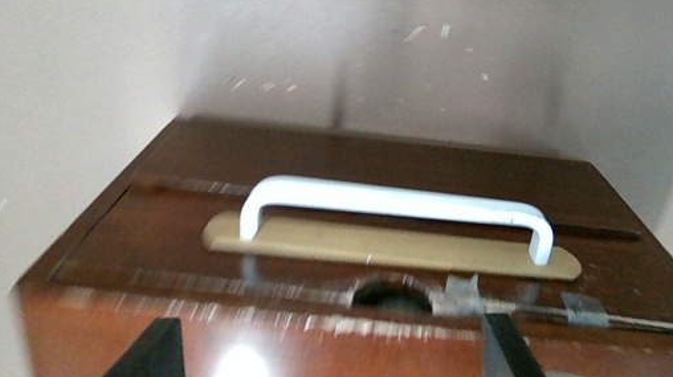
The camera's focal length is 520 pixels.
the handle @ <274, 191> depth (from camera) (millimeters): 259
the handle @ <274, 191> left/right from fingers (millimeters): 33 to the left
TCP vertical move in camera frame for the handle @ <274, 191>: up
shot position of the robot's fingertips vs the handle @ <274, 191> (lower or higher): lower
